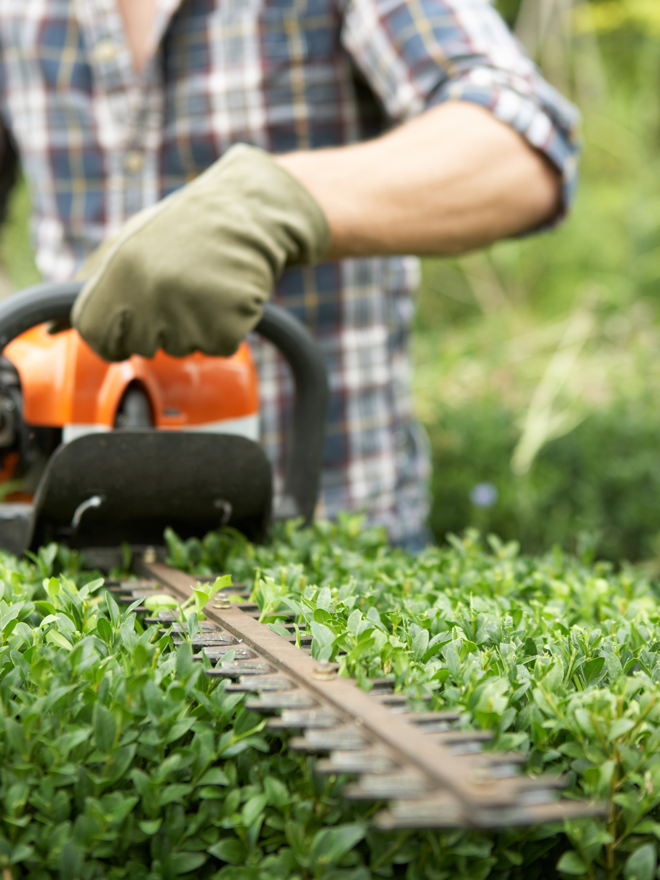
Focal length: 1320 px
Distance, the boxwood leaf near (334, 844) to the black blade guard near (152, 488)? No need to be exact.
Straight line: 281 mm.
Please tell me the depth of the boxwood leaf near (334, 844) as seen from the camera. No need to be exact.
Approximately 520 mm.
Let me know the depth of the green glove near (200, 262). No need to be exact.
759 mm or so.
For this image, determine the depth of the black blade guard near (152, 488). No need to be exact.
Somewhere near 745 mm.
